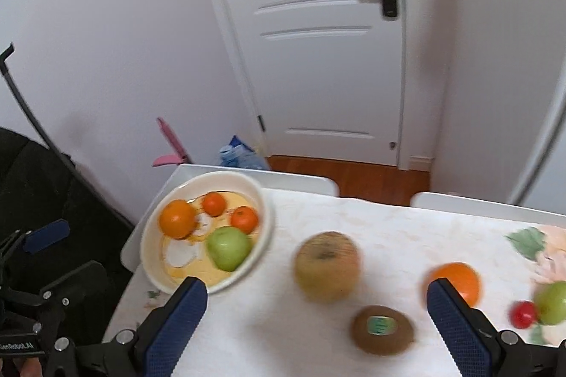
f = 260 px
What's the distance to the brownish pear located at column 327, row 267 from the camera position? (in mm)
235 mm
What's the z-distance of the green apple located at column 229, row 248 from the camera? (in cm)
27.5 cm
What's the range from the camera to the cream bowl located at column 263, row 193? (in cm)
34.0 cm
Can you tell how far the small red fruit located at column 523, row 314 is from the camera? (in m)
0.195 m
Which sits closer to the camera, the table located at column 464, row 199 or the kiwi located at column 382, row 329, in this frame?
The kiwi
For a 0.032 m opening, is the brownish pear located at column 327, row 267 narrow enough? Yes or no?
No
